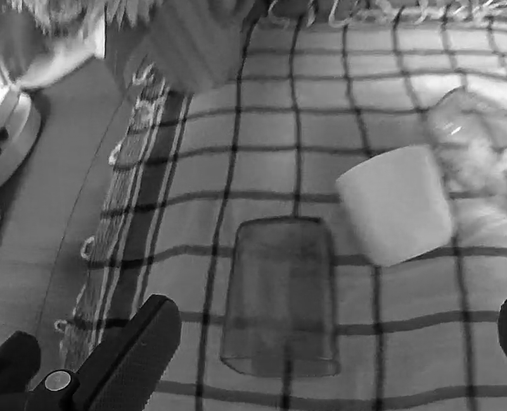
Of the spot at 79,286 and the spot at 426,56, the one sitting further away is the spot at 426,56.
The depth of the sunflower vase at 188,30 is 34.6 centimeters.
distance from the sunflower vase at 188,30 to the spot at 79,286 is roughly 25.4 centimeters
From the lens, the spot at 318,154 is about 33.3 centimeters away.
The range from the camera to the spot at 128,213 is 34.6 centimeters.
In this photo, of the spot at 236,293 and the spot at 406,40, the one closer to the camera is the spot at 236,293.
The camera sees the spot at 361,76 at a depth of 37.8 centimeters.
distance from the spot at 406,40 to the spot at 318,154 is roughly 20.2 centimeters
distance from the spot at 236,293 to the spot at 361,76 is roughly 25.3 centimeters
